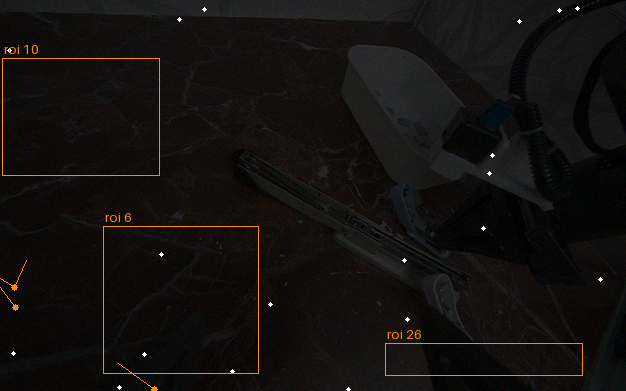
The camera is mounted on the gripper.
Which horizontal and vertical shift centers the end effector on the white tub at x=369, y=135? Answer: right 9.0 cm; up 1.3 cm
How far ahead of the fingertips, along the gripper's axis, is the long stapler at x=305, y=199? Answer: roughly 15.0 cm
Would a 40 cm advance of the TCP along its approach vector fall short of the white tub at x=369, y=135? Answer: no
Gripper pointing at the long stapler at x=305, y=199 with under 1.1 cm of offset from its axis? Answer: no
